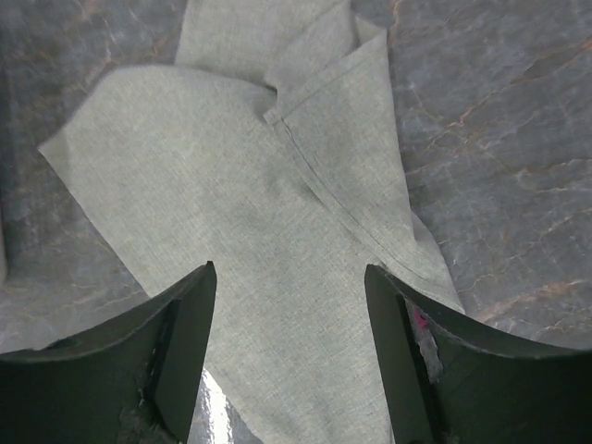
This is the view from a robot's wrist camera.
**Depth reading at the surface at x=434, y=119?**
Roughly 0.316 metres.

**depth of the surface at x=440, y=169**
The depth is 0.315 metres.

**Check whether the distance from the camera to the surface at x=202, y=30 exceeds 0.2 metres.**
Yes

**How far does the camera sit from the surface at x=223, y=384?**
0.328 metres.

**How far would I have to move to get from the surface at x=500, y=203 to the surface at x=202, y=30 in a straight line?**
Estimated: 0.312 metres.

